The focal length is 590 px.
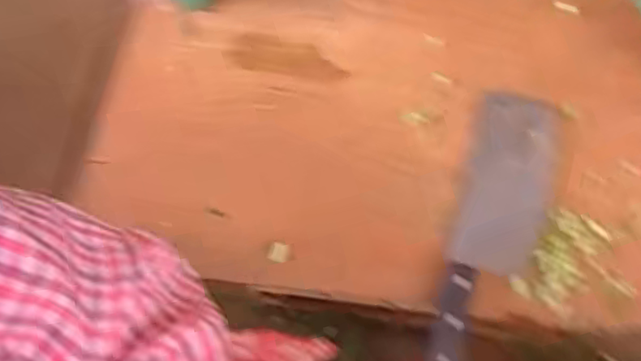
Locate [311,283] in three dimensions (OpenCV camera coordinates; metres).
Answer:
(-0.006, 0.088, 0.525)

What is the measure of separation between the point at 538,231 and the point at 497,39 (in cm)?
20.0

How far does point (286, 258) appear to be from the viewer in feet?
1.74

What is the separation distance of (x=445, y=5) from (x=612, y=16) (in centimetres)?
17.8

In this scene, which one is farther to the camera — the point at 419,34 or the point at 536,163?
the point at 419,34

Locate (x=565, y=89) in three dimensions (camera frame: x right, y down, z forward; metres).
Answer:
(0.236, -0.087, 0.550)

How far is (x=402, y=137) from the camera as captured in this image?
0.56 m

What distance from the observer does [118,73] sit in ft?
1.99

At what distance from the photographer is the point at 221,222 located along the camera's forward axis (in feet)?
1.81

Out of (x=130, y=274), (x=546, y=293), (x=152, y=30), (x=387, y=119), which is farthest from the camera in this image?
(x=152, y=30)

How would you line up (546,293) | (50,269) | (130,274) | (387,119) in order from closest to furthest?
(50,269) → (130,274) → (546,293) → (387,119)

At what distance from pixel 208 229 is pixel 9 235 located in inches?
11.95

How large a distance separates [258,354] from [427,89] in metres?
0.31

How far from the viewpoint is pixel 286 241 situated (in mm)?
532

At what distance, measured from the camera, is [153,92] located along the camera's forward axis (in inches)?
23.82

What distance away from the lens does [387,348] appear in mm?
749

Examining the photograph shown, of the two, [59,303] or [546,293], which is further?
[546,293]

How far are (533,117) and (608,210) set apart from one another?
0.11 m

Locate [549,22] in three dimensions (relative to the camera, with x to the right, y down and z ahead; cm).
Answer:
(23.4, -16.1, 58.1)

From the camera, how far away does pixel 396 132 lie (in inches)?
21.92

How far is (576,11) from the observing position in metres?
0.59

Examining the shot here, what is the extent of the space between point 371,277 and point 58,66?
1245 millimetres

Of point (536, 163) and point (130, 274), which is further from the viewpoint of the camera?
point (536, 163)
